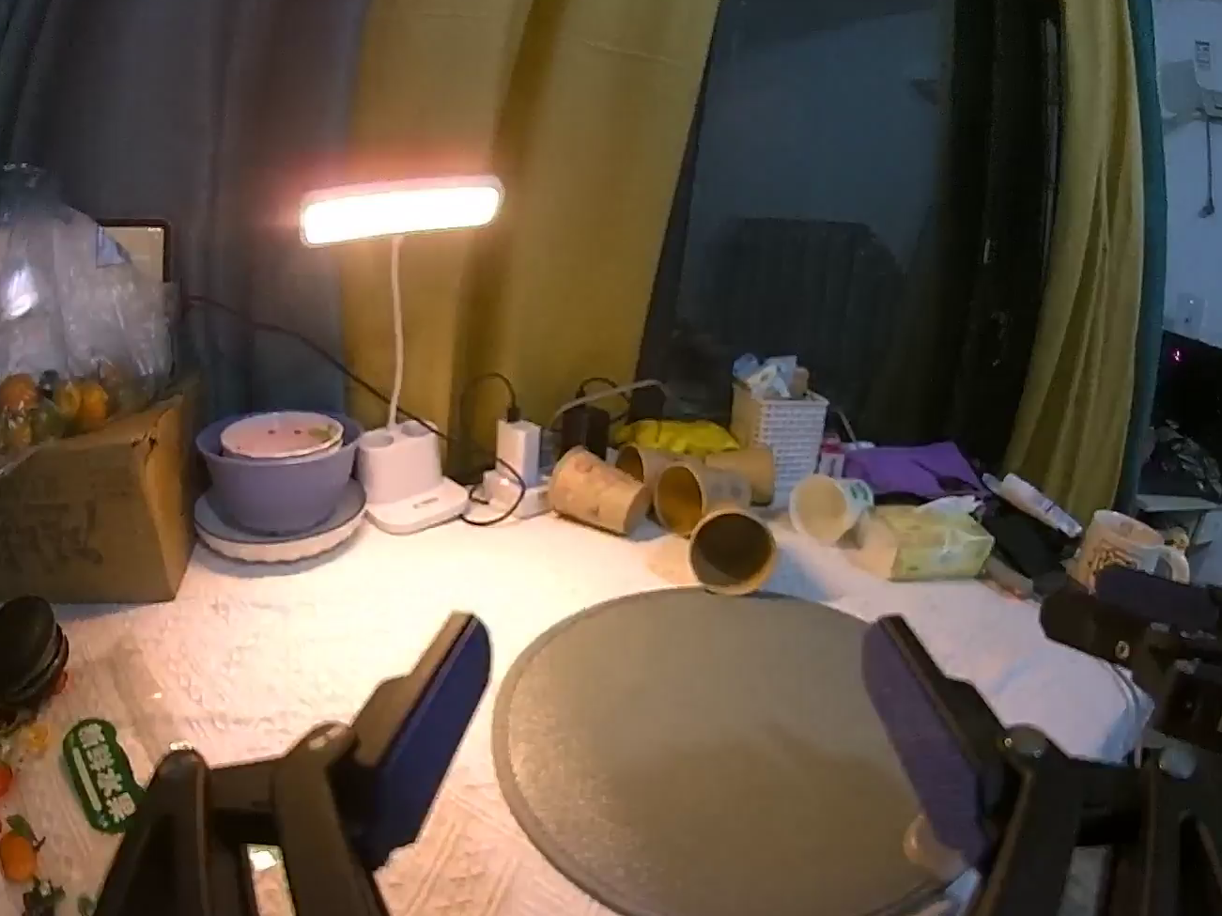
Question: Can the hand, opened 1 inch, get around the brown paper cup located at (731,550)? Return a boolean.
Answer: False

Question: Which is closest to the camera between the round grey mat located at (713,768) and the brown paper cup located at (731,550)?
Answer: The round grey mat

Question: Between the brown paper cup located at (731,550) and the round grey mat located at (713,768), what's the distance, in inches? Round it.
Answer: Approx. 9 inches

